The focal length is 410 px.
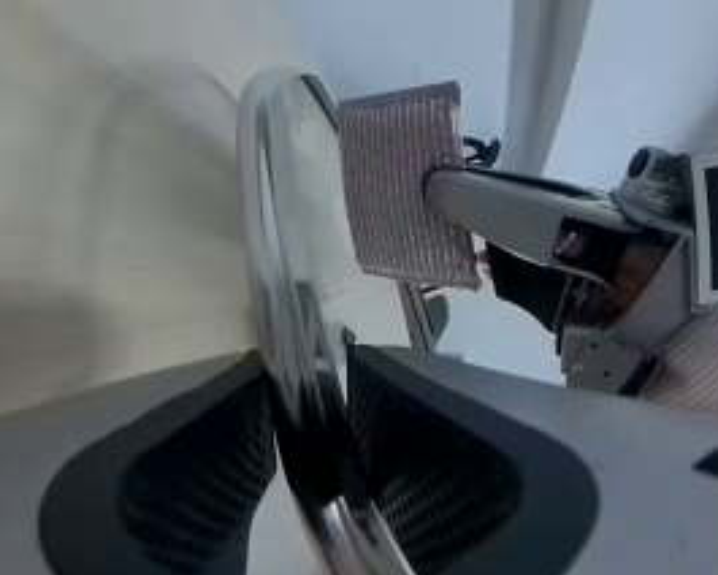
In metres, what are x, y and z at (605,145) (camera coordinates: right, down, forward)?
(1.255, -0.631, 1.820)

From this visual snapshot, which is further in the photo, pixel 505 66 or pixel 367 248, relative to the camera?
pixel 505 66

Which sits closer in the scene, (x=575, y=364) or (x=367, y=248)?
(x=575, y=364)

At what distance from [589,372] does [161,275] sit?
202 millimetres

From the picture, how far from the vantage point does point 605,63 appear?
1.113 meters

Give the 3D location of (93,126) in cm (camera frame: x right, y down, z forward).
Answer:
(-10.1, -5.5, 12.7)

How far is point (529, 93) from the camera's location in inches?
56.49

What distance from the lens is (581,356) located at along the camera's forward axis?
202mm

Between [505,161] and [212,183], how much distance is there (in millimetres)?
2011

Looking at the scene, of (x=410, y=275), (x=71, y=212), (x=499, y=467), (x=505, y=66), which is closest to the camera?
(x=499, y=467)

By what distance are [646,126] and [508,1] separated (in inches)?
52.53

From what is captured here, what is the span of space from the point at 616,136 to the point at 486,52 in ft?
3.527

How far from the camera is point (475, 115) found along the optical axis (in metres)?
1.486

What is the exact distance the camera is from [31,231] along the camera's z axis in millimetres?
97

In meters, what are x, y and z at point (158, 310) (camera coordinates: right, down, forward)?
(-0.075, 0.012, 0.149)

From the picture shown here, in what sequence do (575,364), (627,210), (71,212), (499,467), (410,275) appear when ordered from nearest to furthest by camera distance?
1. (499,467)
2. (71,212)
3. (627,210)
4. (575,364)
5. (410,275)

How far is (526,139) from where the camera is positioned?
1.782 m

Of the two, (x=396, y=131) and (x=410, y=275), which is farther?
(x=410, y=275)

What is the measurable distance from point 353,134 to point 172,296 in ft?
0.458

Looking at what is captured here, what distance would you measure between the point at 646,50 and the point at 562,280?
148.3 cm

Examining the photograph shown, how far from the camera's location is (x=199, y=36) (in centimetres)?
23.5

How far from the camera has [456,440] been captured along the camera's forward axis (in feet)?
0.259

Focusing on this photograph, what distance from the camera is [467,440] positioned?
76mm
